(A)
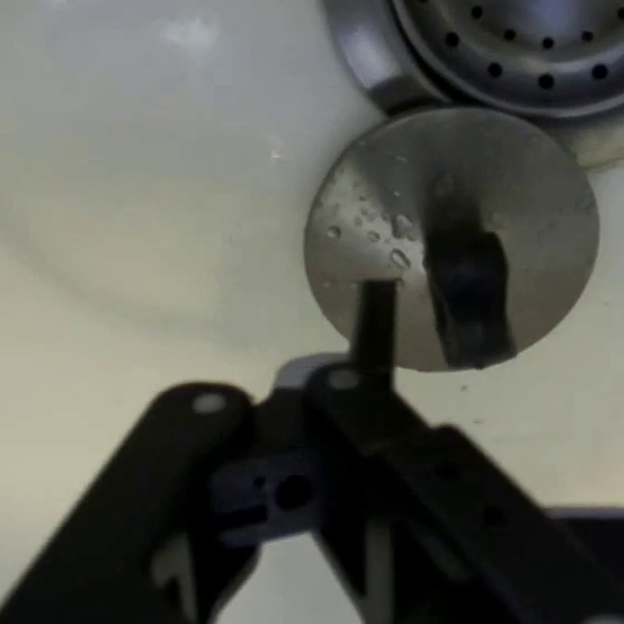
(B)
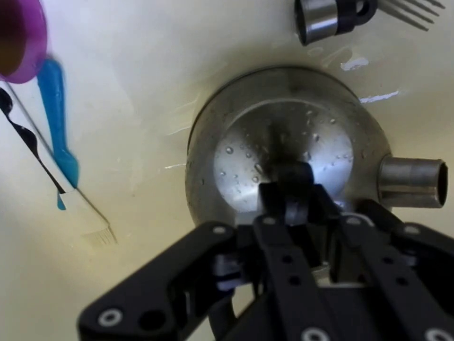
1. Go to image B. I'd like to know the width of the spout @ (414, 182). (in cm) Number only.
4.4
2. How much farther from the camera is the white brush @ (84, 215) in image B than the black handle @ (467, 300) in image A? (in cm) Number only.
22.1
